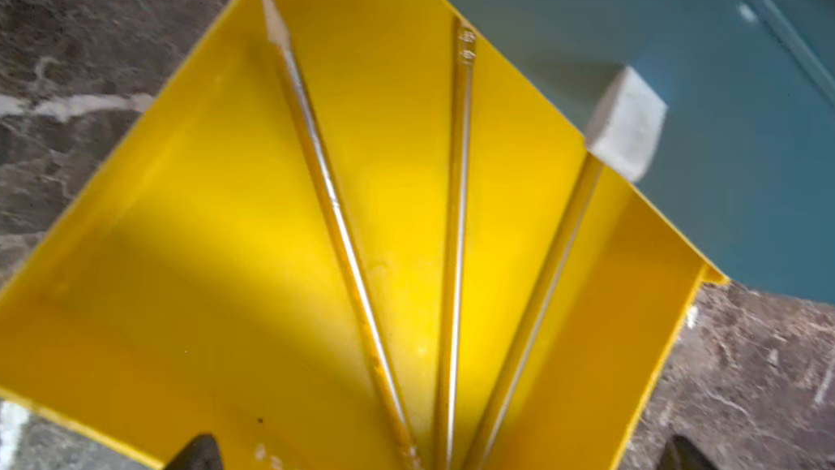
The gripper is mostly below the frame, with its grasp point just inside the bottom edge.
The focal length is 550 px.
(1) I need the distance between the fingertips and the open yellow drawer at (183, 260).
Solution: 5.4 inches
